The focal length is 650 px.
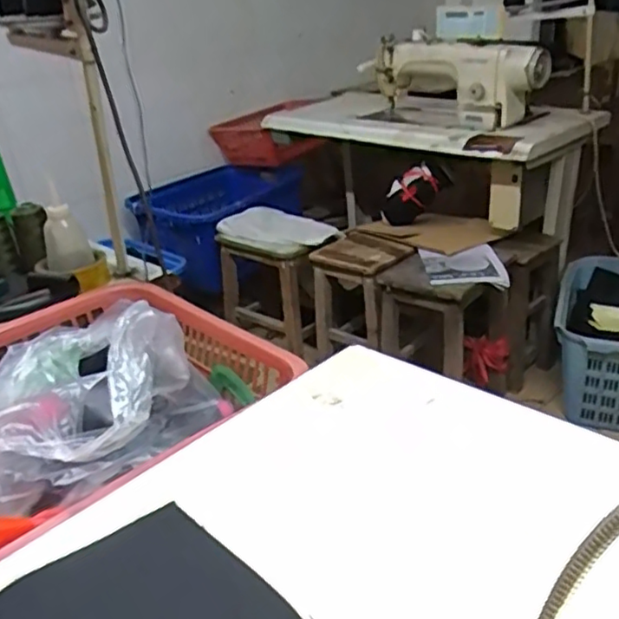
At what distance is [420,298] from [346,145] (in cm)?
86.0

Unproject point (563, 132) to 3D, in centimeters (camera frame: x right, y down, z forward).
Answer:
(64.4, -45.0, 165.3)

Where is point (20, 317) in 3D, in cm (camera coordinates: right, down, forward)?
(-36.9, 1.1, 83.1)

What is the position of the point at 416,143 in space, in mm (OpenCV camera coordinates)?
(281, -436, 1710)

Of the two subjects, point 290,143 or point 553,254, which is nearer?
point 553,254

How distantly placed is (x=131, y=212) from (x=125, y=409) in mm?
1802

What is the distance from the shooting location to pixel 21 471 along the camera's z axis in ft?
1.884

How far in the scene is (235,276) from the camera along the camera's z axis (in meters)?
2.097

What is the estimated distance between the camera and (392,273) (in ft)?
5.491

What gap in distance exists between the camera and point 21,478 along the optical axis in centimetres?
56.5

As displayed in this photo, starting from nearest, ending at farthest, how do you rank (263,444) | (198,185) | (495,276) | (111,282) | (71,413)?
(71,413) < (263,444) < (111,282) < (495,276) < (198,185)

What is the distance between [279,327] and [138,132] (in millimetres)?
910

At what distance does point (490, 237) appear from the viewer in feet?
5.849

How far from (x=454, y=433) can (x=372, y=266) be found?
1.158 meters

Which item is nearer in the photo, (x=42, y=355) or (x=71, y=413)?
(x=71, y=413)

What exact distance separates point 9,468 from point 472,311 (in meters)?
1.351

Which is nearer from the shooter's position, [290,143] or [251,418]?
[251,418]

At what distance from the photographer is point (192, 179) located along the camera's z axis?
8.317 ft

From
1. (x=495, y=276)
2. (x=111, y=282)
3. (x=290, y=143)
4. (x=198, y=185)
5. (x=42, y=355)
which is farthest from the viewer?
(x=198, y=185)

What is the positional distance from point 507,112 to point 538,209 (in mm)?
277

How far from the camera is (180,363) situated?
652 mm

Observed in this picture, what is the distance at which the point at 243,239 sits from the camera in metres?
1.934

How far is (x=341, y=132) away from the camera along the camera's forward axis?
1.889 metres
